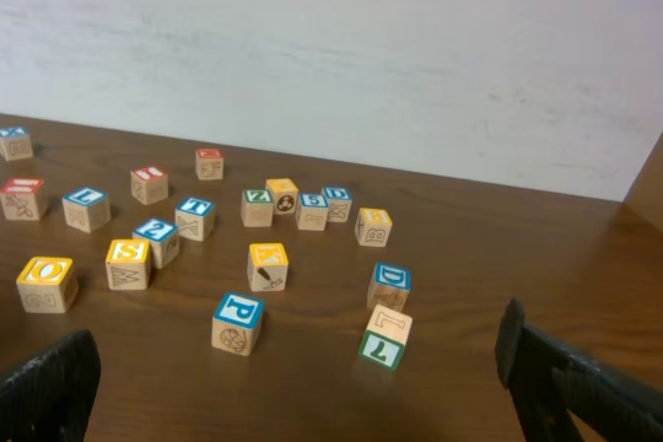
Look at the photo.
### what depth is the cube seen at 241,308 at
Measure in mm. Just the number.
287

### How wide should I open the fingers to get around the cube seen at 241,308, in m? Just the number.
0.032

